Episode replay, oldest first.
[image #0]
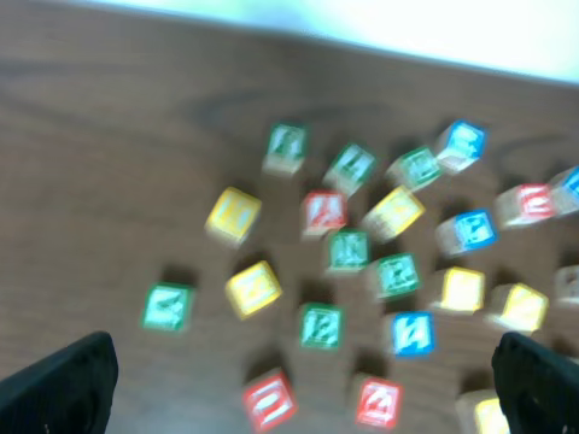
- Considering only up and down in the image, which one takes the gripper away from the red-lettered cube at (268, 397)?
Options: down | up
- up
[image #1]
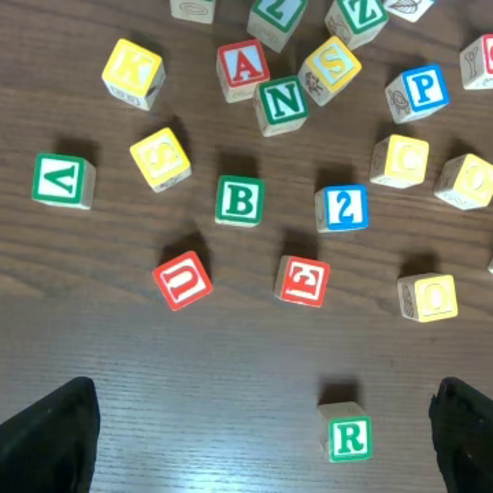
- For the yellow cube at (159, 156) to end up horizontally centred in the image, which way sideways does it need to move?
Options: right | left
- right
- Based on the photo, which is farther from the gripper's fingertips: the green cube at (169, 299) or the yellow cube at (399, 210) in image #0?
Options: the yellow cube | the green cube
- the yellow cube
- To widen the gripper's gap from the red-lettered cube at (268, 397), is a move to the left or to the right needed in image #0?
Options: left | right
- right
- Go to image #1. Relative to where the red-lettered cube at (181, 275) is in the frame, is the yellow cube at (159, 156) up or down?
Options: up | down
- up
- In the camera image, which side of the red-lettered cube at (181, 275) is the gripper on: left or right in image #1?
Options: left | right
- right
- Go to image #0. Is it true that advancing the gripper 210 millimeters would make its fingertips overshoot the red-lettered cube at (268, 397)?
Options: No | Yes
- Yes
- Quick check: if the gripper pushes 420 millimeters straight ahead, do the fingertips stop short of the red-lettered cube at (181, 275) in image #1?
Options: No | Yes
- No
